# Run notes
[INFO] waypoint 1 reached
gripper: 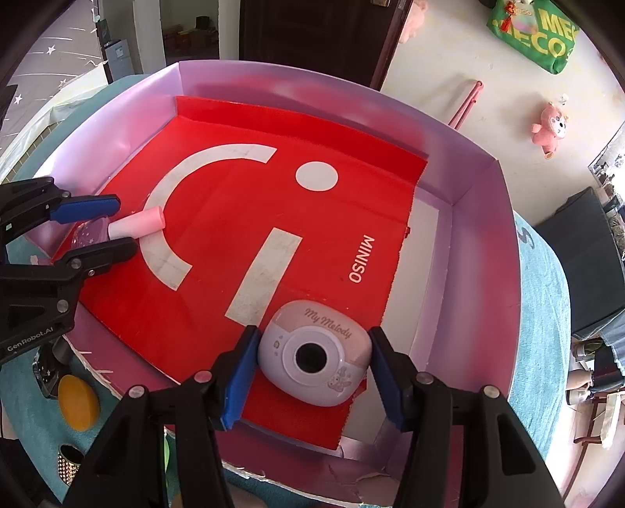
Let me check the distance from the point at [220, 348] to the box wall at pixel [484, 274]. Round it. 16 centimeters
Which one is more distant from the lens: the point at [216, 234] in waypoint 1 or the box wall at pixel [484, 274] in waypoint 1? the point at [216, 234] in waypoint 1
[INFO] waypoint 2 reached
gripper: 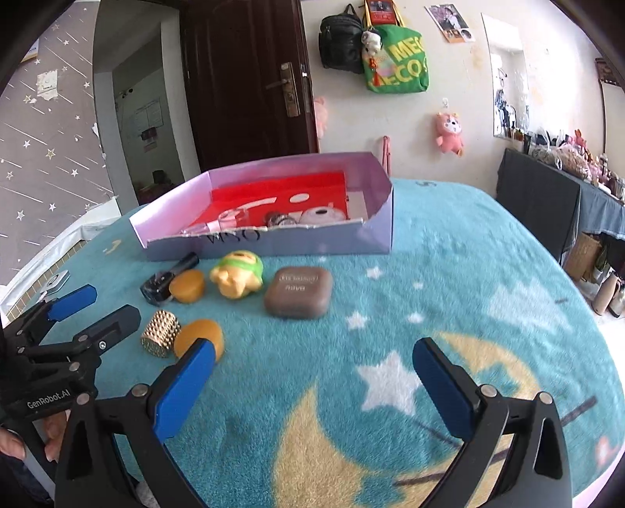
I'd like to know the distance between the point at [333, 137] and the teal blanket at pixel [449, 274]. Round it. 122 centimeters
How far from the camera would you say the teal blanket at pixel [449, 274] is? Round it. 19 centimeters
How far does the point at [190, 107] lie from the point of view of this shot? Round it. 106 centimeters
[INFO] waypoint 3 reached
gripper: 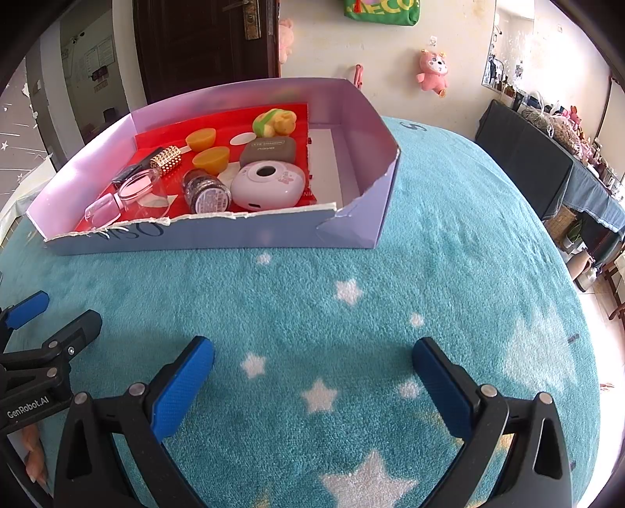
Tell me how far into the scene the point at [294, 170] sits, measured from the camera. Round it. 16 centimeters
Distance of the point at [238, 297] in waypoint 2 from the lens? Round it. 19 centimeters
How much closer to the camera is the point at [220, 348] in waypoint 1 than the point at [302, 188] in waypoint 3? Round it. 4 centimeters
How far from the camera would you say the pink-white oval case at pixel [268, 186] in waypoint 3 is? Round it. 15 centimeters
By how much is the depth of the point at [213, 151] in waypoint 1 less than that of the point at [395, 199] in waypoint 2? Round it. 17 centimeters
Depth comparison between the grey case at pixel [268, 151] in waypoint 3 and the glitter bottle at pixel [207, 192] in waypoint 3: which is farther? the grey case
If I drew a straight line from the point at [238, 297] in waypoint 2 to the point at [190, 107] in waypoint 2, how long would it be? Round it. 151 centimeters
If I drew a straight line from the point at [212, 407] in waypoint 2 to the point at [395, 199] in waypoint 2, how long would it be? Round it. 36 centimeters
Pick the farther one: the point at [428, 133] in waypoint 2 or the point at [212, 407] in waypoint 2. the point at [428, 133] in waypoint 2
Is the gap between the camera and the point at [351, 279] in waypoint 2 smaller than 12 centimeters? nope
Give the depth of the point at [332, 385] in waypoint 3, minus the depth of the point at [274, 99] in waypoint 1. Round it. -6 centimeters
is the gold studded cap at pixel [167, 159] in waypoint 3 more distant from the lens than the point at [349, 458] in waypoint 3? yep
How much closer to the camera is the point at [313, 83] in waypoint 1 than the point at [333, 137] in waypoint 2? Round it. 103 centimeters
